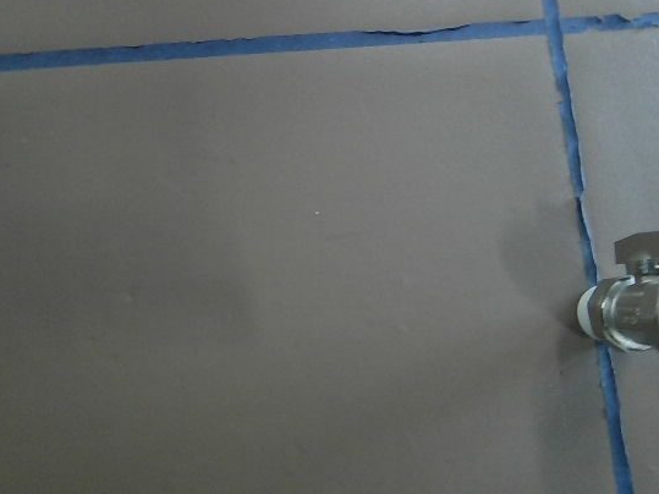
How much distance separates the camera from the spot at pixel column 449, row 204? 12.8 inches
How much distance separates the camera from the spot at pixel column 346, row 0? 13.1 inches
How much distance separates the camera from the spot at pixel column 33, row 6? 12.7 inches
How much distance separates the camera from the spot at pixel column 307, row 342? 12.3 inches
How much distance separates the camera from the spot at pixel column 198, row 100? 12.7 inches
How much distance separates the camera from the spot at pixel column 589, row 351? 12.7 inches
